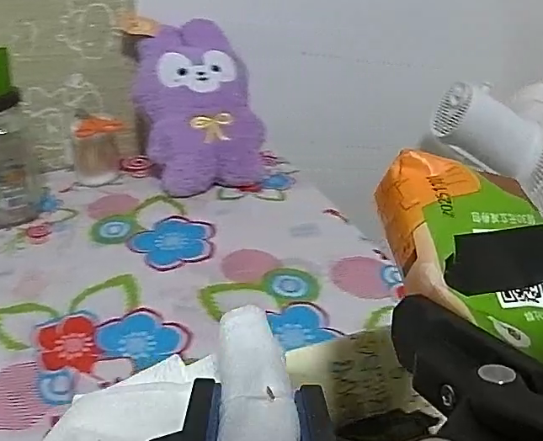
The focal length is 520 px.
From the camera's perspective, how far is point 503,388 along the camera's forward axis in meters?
0.077

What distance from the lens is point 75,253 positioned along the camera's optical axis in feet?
1.528

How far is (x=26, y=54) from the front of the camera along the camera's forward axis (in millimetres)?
564

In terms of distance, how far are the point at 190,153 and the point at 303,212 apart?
13.6 cm

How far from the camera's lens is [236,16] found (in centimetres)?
64.7

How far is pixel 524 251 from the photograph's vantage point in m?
0.127

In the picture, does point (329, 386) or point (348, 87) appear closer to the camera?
point (329, 386)

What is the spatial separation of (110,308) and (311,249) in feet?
0.618

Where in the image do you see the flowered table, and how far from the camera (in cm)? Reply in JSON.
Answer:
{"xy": [163, 263], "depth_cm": 45.2}

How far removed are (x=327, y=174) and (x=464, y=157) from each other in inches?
8.52

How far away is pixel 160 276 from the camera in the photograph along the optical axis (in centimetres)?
43.5

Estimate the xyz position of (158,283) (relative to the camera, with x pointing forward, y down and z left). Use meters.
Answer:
(0.427, 0.052, 0.095)

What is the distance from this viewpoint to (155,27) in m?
0.596

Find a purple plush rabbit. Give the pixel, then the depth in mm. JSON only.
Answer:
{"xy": [201, 108], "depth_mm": 556}

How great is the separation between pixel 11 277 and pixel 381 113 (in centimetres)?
59.8

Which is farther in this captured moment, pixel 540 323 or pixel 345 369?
pixel 345 369

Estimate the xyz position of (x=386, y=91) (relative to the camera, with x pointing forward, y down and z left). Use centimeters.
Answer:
(78.5, -20.4, -18.1)

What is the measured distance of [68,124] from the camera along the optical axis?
0.624 m

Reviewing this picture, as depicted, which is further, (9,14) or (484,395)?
(9,14)
